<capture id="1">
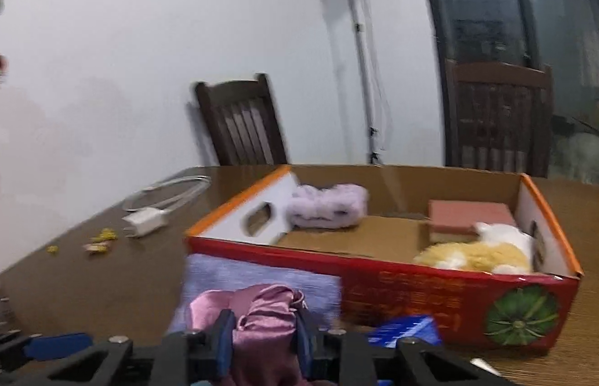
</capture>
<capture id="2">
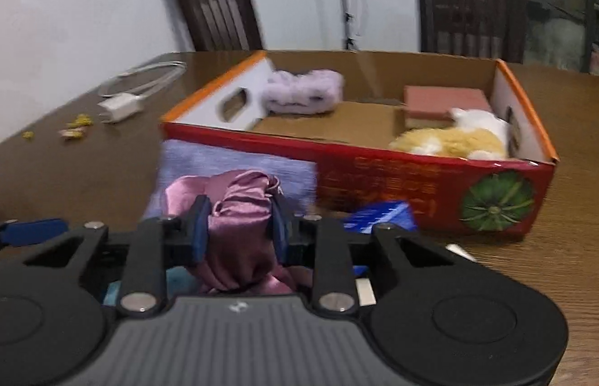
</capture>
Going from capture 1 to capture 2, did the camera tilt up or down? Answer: Down
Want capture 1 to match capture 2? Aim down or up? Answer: Down
